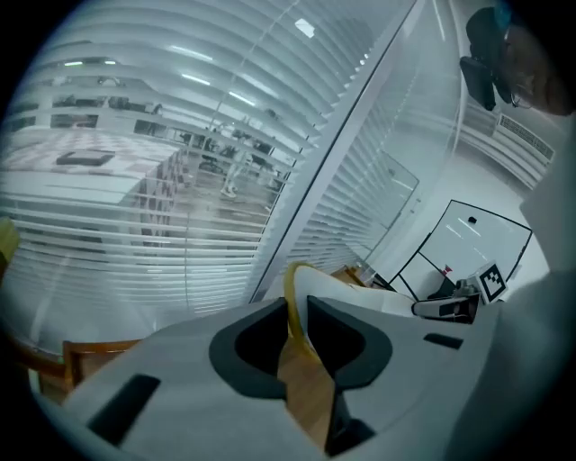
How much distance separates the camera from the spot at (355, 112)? 17.5 cm
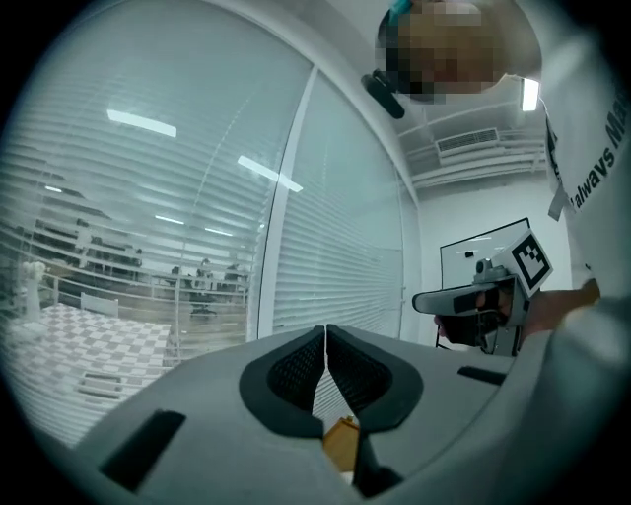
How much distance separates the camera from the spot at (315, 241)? 46.1 cm
